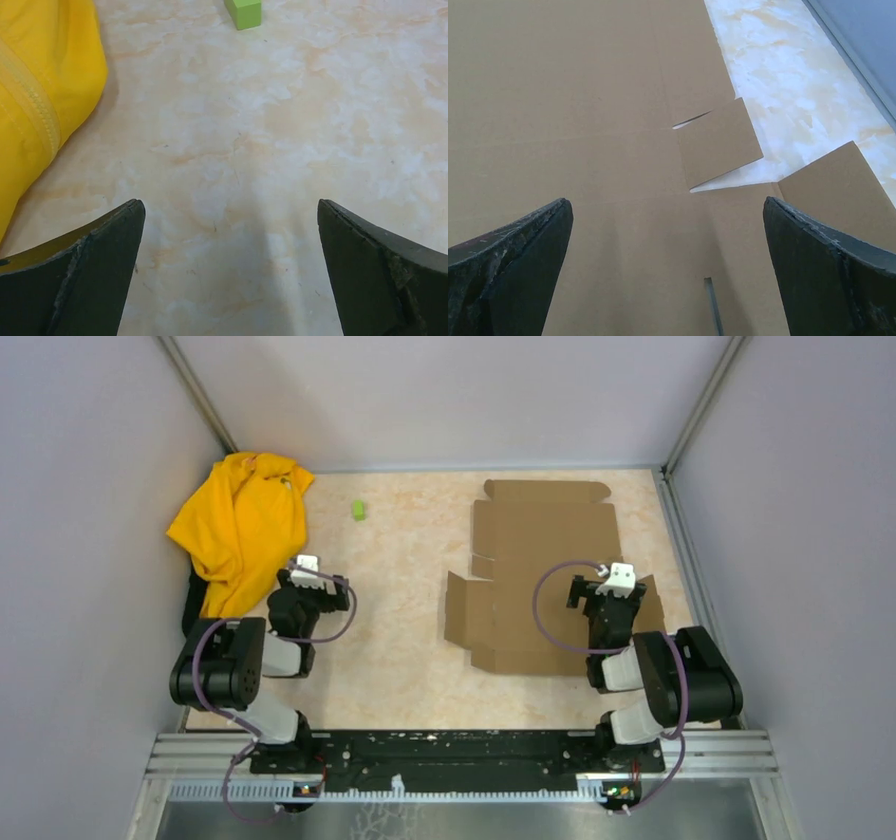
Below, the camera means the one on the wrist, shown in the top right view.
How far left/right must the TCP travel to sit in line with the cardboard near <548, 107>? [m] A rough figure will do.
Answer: With respect to the gripper tips, the lateral displacement of the cardboard near <548, 107> is 0.10m to the left.
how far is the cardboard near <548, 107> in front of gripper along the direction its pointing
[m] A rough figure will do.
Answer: The forward distance from the fingertips along the tool axis to the cardboard near <548, 107> is 0.12m.
